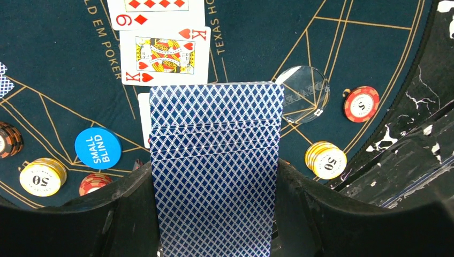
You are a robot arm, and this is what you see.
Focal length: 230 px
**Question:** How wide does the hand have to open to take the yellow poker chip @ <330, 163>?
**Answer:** It measures about 4.0cm.

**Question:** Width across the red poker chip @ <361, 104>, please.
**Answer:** Around 4.0cm, I'd say.

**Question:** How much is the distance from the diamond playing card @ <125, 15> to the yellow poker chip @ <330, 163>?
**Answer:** Close to 26.8cm.

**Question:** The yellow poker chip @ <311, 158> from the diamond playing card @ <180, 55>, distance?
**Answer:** 18.8cm or so.

